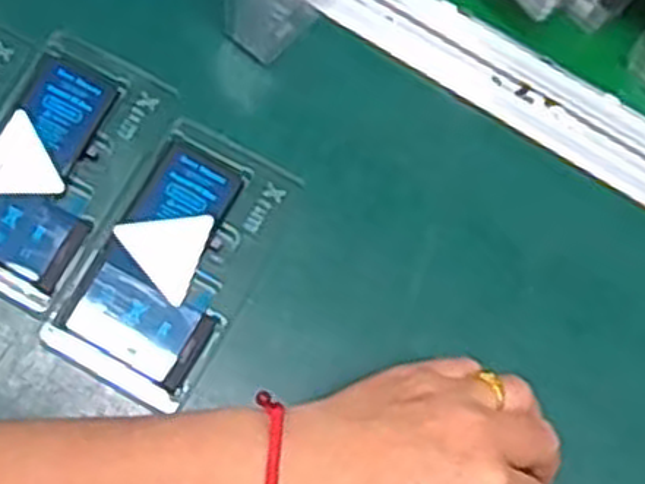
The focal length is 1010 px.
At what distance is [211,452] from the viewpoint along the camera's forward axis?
37.7cm

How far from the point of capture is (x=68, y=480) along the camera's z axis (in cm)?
37.4

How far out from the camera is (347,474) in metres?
0.380

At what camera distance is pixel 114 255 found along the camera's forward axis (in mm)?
460

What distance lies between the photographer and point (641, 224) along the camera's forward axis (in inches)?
20.62

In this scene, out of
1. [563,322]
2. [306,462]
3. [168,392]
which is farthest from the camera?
[563,322]

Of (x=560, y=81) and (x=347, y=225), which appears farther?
(x=560, y=81)

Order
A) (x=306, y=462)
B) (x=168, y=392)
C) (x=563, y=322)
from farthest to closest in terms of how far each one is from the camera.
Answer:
(x=563, y=322) → (x=168, y=392) → (x=306, y=462)

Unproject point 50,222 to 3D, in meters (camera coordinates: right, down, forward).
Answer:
(-0.127, -0.009, 0.459)

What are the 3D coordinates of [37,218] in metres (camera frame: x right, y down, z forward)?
(-0.133, -0.011, 0.458)

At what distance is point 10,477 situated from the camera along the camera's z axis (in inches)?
14.73

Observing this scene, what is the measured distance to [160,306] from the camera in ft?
1.499

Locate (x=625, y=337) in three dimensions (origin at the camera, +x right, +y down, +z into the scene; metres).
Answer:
(0.140, 0.045, 0.501)

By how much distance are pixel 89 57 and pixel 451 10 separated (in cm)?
18.9

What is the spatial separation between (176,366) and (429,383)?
0.374 ft

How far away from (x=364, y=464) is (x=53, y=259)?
0.173 metres

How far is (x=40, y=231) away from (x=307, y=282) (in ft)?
0.418

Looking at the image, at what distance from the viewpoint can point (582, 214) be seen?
0.517 metres

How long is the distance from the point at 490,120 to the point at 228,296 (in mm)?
164

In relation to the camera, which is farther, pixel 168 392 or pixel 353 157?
pixel 353 157

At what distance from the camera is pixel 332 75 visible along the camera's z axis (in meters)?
0.512

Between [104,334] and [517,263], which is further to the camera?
[517,263]

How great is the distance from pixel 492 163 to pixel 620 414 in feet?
0.435
